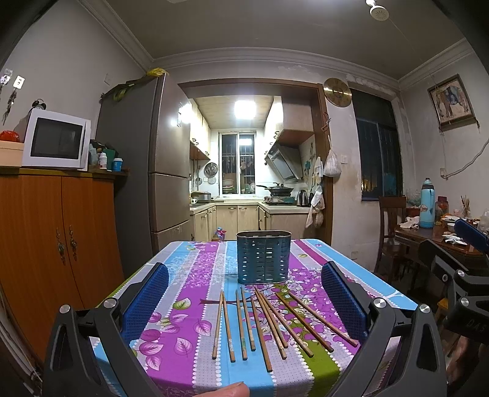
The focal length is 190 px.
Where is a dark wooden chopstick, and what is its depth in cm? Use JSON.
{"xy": [299, 301], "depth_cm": 39.1}
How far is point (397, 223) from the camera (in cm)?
161.7
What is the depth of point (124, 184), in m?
1.01
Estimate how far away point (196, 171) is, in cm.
374.6
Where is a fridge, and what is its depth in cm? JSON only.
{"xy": [143, 126], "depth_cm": 97.6}
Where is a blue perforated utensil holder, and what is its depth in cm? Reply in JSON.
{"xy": [263, 251], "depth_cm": 48.6}
